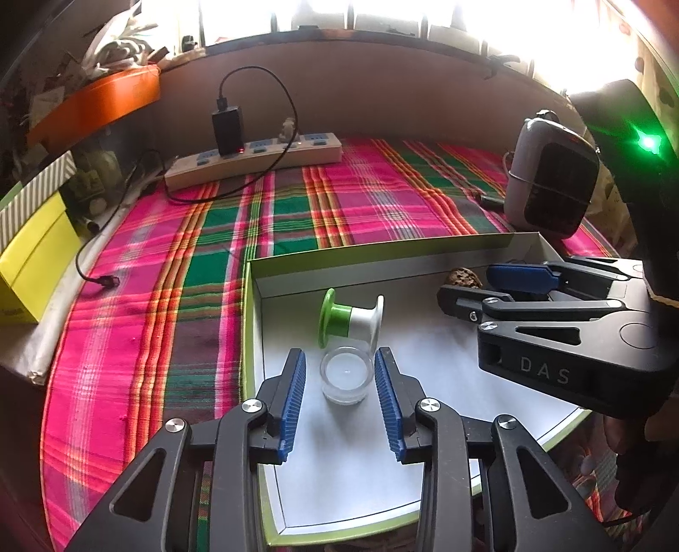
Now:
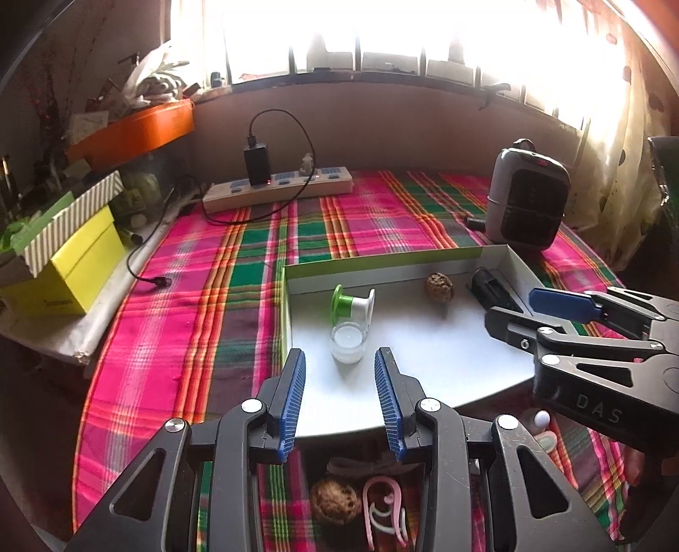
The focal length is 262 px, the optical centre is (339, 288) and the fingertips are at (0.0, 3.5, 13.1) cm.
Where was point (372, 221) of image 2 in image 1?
[367, 195]
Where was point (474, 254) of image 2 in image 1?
[500, 243]
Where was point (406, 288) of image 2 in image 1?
[418, 286]
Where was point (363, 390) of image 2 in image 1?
[366, 445]
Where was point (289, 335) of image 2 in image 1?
[259, 359]
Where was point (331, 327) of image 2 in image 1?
[320, 349]
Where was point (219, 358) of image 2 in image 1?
[170, 392]
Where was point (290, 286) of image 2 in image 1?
[261, 287]
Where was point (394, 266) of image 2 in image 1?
[402, 257]
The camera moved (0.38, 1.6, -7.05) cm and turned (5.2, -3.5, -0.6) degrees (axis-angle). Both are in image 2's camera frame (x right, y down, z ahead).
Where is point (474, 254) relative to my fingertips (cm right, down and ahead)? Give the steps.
Match in image 1: (500, 243)
Lens distortion: too large to triangulate
Depth by eye ≈ 24.7 cm
Right of the camera ≈ 14.1 cm
Down from the camera ≈ -3.5 cm
Offset = (right, down, depth) − fingertips = (14.1, -3.5, 24.7) − (0.0, 3.5, 13.1) = (14.1, -7.0, 11.6) cm
Between the fingers? no
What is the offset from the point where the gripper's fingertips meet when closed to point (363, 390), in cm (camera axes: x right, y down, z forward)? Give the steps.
Match in image 1: (366, 445)
Lens distortion: too large to triangulate
Depth by eye ≈ 17.6 cm
Right of the camera ≈ 1.7 cm
Down from the camera ≈ 7.2 cm
Offset = (right, down, depth) − fingertips = (1.7, 7.2, 17.6) − (0.0, 3.5, 13.1) = (1.7, 3.7, 4.5) cm
Between the fingers? no
